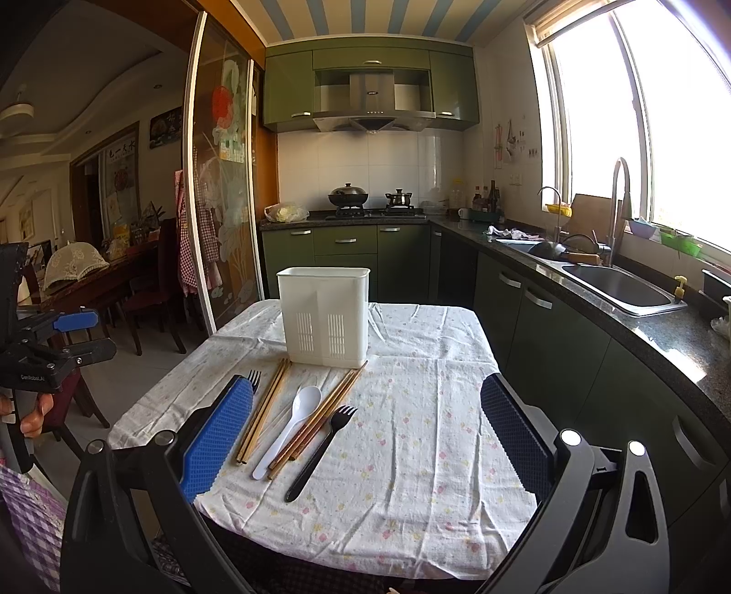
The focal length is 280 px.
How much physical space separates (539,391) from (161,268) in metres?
2.124

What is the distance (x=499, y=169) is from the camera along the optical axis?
5.894 ft

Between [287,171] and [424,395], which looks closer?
[424,395]

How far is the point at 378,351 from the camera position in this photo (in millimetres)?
519

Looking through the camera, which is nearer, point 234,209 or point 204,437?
point 204,437

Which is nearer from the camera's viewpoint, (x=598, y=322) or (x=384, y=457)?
(x=384, y=457)

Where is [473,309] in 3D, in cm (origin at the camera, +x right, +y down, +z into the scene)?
(52.0, 3.5, 126.9)

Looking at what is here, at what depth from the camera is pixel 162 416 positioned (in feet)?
1.086

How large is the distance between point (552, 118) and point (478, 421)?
1822 millimetres

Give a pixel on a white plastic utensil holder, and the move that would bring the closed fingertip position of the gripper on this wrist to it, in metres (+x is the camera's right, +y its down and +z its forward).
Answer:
[325,315], offset (-0.061, -0.016, 0.308)

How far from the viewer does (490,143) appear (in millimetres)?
1834

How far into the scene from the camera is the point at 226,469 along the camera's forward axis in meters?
0.266

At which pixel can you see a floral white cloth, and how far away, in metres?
(434, 457), 0.291 metres

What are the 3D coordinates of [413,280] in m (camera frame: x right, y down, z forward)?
(0.393, -0.164, 2.181)

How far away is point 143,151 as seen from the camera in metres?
2.111

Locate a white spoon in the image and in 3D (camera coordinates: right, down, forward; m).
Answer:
(293, 425), at (-0.093, 0.164, 0.340)

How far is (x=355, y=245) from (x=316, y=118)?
1046 millimetres

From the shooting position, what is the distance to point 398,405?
384 mm

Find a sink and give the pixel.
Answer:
(622,283)

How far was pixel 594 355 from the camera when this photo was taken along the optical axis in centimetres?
46.4

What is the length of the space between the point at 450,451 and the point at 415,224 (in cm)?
188.5
